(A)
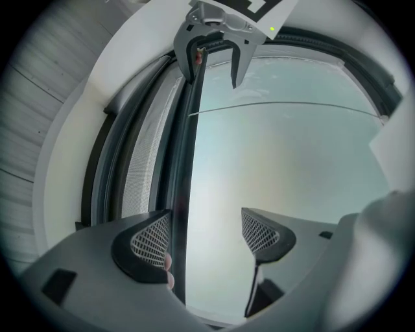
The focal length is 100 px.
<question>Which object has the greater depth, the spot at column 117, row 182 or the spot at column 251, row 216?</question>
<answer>The spot at column 117, row 182</answer>
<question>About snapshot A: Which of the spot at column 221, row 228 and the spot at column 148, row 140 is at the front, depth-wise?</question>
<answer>The spot at column 221, row 228</answer>
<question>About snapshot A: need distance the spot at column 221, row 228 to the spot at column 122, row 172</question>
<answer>About 0.203 meters</answer>
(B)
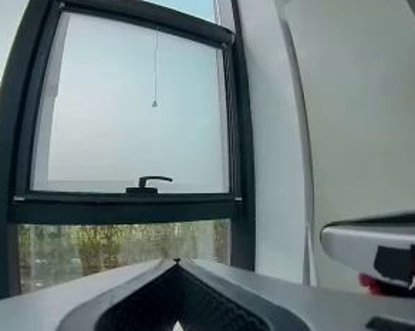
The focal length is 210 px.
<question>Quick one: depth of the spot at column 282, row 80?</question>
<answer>About 0.806 meters</answer>
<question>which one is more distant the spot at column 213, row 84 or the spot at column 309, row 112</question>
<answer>The spot at column 213, row 84</answer>
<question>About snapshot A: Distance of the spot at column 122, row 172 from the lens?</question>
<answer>About 0.149 meters</answer>
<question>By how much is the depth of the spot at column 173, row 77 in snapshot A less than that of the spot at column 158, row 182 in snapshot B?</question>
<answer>0.497 meters</answer>
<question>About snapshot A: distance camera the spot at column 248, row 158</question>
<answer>About 0.142 meters</answer>
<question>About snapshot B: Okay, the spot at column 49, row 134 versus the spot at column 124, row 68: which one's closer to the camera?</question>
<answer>The spot at column 49, row 134</answer>
